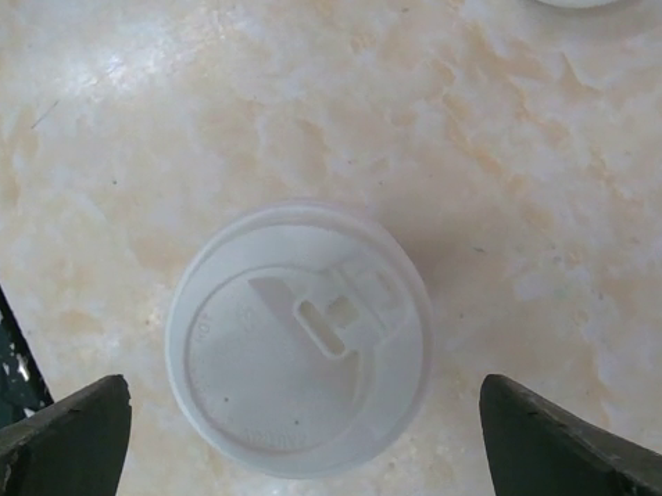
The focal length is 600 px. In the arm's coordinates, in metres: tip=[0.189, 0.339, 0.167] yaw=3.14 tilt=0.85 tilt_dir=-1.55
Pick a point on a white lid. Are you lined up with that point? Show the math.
White lid: at (297, 329)
Spot straight below the gripper: (310, 369)
Error right in the image: about -0.004 m
Error up in the image: about 0.013 m
Image right, in the arm's axes = (cos(yaw), sin(yaw)) = (cos(3.14), sin(3.14)) = (-1.000, 0.002)
Image up, in the arm's axes = (-sin(yaw), cos(yaw)) = (-0.002, -1.000)
Move = error right * image right + error up * image up = -0.004 * (-1.000, 0.002) + 0.013 * (-0.002, -1.000) = (0.004, -0.013) m
New position = tip + move = (0.189, 0.339) + (0.004, -0.013) = (0.193, 0.326) m
Distance to move = sqrt(0.004^2 + (-0.013)^2) = 0.014 m
Lined up (within 0.02 m)? 0.014 < 0.02, so yes
